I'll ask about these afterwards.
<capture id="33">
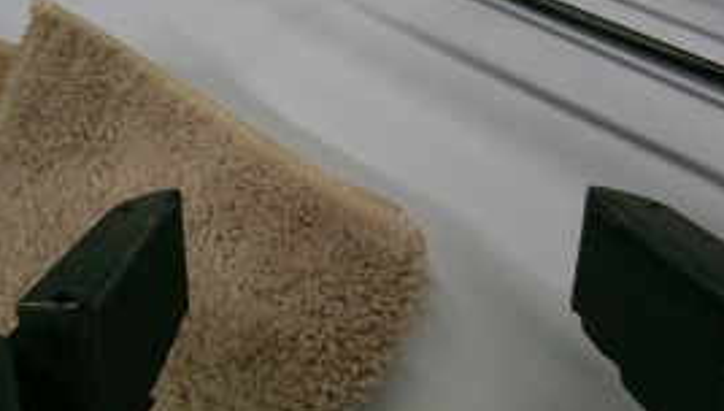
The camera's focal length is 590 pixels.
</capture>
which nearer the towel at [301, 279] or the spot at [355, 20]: the towel at [301, 279]
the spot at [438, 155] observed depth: 149 mm
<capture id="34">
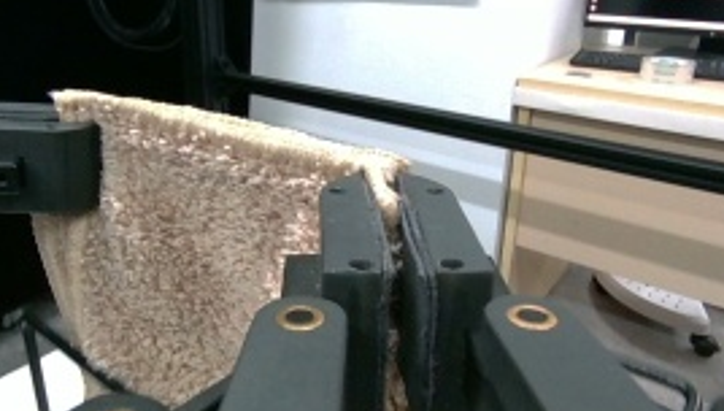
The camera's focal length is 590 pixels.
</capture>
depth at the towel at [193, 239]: 153 mm
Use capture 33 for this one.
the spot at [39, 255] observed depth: 127 mm
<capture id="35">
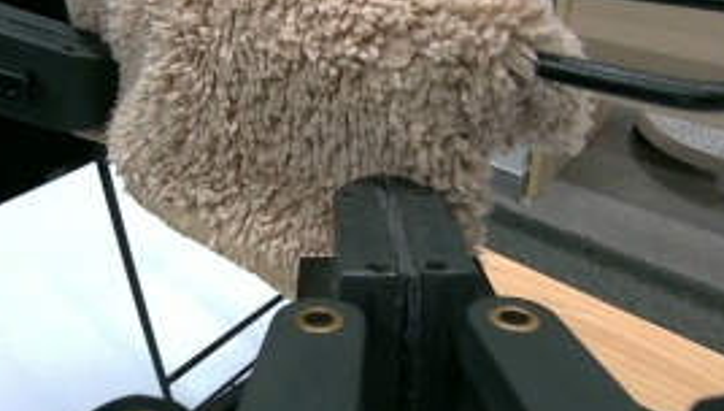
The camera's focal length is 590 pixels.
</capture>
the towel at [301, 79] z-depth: 129 mm
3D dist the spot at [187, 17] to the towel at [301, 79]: 32 mm
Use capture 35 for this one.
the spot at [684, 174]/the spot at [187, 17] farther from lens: the spot at [684, 174]
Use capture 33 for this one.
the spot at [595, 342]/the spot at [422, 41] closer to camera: the spot at [595, 342]
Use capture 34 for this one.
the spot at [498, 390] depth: 68 mm
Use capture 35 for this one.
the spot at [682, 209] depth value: 1530 mm
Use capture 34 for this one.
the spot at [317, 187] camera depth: 127 mm
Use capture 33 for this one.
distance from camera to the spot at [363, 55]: 168 mm
